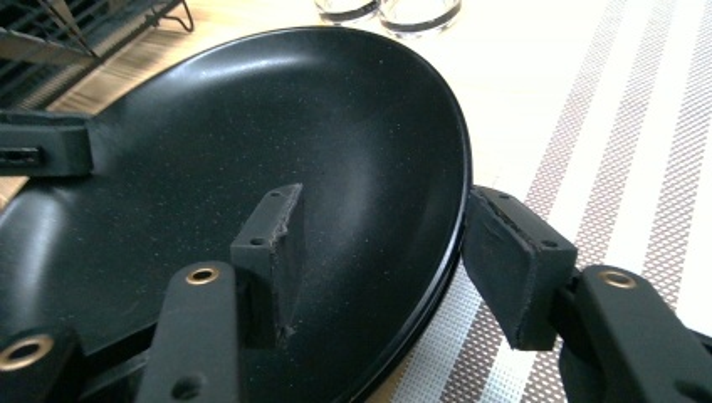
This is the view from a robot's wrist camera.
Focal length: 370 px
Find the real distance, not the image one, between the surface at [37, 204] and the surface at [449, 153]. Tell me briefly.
About 193 millimeters, straight-line.
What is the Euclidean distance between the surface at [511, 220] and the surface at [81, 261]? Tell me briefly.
Just about 177 millimeters.
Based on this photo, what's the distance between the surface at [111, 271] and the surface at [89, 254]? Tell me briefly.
Looks like 16 millimeters.
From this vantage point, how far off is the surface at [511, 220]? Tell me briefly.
79 millimeters from the camera.
